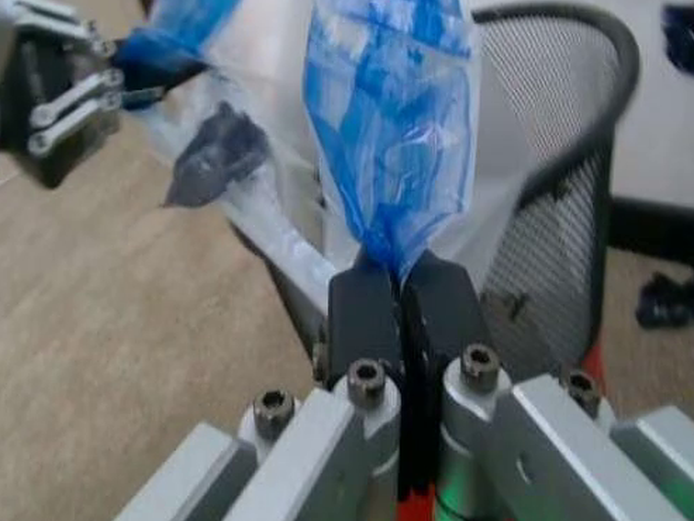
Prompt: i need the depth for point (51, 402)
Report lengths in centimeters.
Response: Roughly 67.3 centimetres

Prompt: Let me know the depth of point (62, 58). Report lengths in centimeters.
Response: Roughly 27.5 centimetres

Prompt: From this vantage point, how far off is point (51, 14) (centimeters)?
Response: Roughly 27.0 centimetres

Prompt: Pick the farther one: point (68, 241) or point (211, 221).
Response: Point (68, 241)

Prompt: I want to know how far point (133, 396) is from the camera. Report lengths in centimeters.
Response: Roughly 62.5 centimetres

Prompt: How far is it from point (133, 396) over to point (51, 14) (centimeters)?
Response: Roughly 45.0 centimetres

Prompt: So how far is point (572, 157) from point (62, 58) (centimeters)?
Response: Roughly 28.7 centimetres

